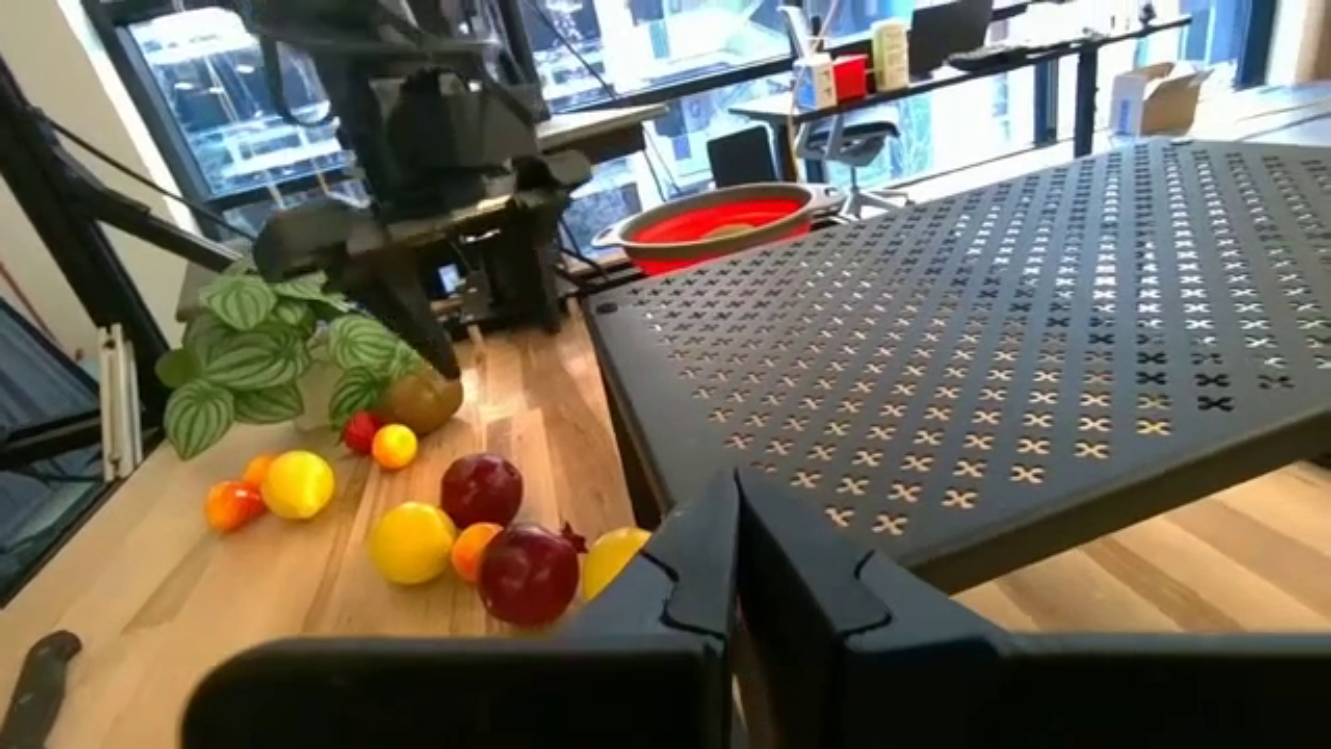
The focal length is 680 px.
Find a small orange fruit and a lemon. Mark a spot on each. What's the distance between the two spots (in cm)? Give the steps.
Small orange fruit: at (468, 550), depth: about 35.5 cm
Lemon: at (412, 533), depth: about 36.5 cm
Gap in the image plane: about 3.4 cm
Depth gap = 36.5 - 35.5 = 1.0 cm
Total distance = sqrt(gap in the image plane^2 + depth gap^2) = sqrt(3.4^2 + 1.0^2) = 3.5 cm
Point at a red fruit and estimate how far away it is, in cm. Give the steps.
Position in the image: (483, 479)
Edges: (441, 491), (520, 491)
Size in the image = 520 - 441 = 79 px
Real size: about 4.6 cm
Distance from the camera = focal length * real size / size in the image = 680 * 4.6 / 79 = 39.6 cm
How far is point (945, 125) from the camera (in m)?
3.643
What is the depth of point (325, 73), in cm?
31.9
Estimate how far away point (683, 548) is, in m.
0.075
